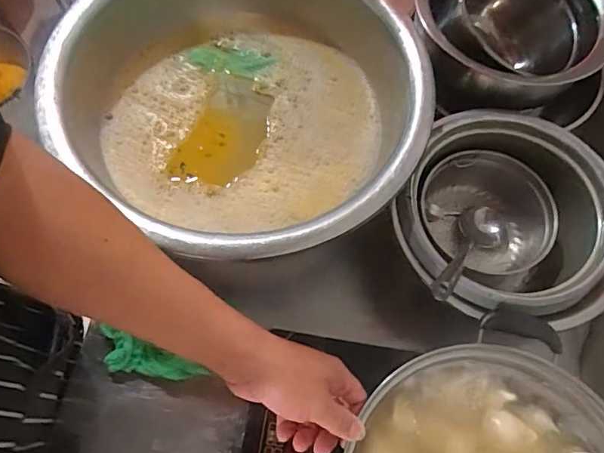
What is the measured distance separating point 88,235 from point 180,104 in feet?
1.081

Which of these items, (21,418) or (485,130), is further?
(485,130)

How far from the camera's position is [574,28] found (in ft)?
2.194

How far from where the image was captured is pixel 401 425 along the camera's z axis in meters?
0.484

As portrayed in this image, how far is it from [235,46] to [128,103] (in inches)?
6.46

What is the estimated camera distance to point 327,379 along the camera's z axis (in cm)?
42.9

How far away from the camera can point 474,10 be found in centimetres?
72.1

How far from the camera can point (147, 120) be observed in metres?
0.635

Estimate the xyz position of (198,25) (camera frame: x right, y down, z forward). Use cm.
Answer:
(-14.2, -27.7, 68.2)

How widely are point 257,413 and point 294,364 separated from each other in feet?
0.472

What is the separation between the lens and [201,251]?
49.1 cm

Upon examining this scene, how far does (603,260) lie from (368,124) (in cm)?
30.9

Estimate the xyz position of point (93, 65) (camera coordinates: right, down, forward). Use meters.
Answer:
(-0.265, -0.207, 0.635)

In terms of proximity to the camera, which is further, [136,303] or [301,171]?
[301,171]

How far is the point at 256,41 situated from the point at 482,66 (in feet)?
0.979

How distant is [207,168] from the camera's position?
619mm

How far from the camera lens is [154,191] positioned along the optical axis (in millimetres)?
602

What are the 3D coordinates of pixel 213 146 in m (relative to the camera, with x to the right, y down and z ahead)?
(-0.112, -0.103, 0.634)

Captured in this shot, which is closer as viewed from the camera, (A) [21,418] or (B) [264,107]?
(A) [21,418]

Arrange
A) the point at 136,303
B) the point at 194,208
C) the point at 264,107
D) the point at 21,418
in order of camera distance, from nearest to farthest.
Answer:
the point at 136,303 → the point at 21,418 → the point at 194,208 → the point at 264,107

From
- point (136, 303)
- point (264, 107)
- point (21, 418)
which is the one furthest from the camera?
point (264, 107)

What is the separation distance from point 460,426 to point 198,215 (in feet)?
1.157

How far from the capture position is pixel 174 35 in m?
0.674
